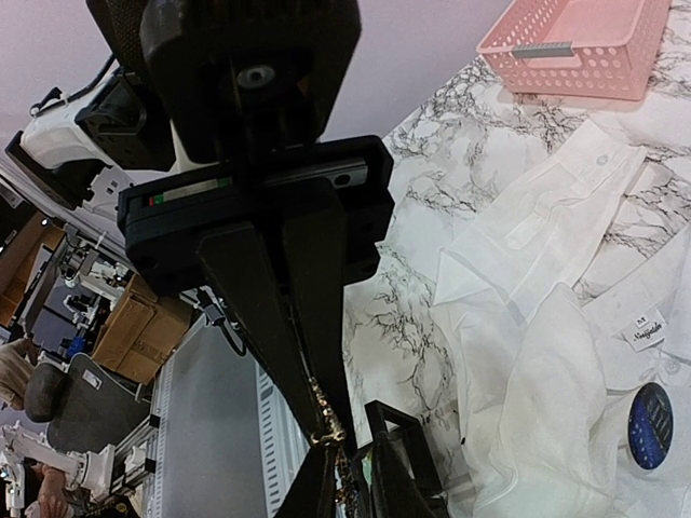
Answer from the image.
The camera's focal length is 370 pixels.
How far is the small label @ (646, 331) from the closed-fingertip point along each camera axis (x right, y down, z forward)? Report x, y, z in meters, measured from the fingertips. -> [0.208, -0.001, 0.102]
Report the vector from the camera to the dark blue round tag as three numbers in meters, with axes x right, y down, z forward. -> [0.139, 0.082, 0.118]
